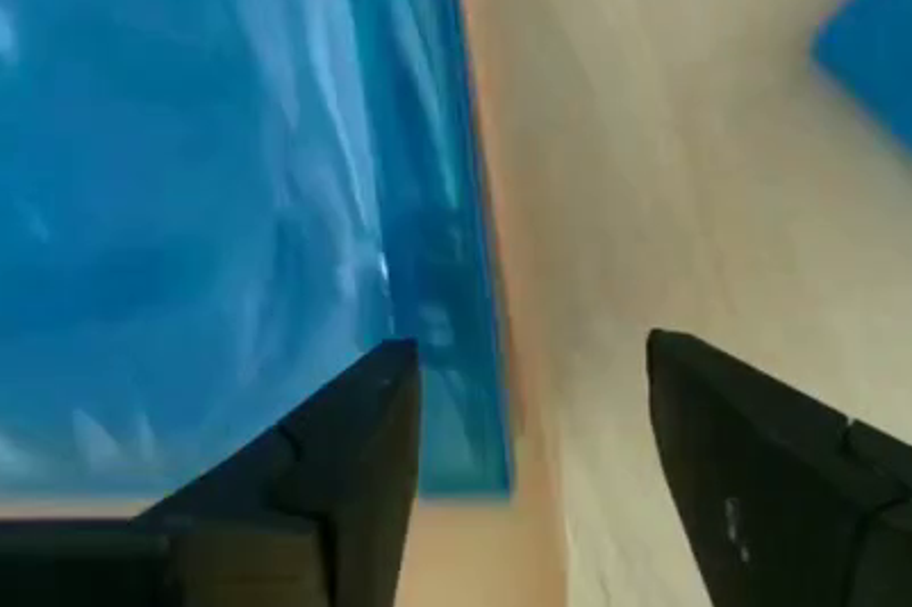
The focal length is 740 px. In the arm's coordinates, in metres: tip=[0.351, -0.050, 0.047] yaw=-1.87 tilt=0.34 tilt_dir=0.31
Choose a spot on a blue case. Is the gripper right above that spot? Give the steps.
Blue case: pixel (108, 126)
Spot straight below the gripper: (556, 297)
Offset right in the picture ≈ -0.101 m
Offset up in the picture ≈ 0.038 m
Picture right, in the arm's axes = (cos(yaw), sin(yaw)) = (cos(-1.87), sin(-1.87)) = (-0.295, -0.956)
Picture up, in the arm's axes = (-sin(yaw), cos(yaw)) = (0.956, -0.295)
Move = offset right × picture right + offset up × picture up = -0.101 × (-0.295, -0.956) + 0.038 × (0.956, -0.295) = (0.066, 0.085) m
Target = tip + move = (0.351, -0.050) + (0.066, 0.085) = (0.417, 0.035) m
Distance to move = √(0.066² + 0.085²) = 0.108 m
Lined up (within 0.02 m)? 0.108 ≥ 0.02, so no
